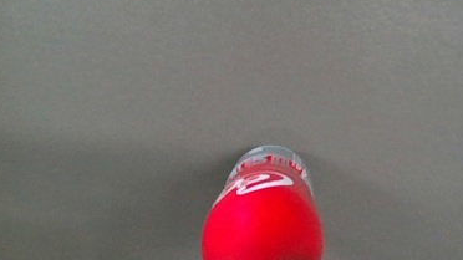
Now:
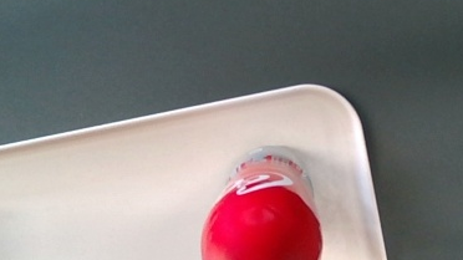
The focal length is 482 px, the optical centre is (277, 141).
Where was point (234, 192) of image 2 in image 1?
moved
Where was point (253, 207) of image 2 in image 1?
moved
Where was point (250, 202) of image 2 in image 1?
moved
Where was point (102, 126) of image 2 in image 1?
out of view
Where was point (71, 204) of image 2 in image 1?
out of view
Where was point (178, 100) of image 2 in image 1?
out of view
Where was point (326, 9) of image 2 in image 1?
out of view
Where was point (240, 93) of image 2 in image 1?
out of view
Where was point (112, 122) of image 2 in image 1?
out of view
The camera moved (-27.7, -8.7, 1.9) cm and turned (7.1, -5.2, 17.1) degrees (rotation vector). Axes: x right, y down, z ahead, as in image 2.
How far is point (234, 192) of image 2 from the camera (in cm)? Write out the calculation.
In image 1: it moved, so can't triangulate
Depth by eye ≈ 18.9 cm
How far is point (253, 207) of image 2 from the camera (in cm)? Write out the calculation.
In image 1: it moved, so can't triangulate
Depth by eye ≈ 17.7 cm
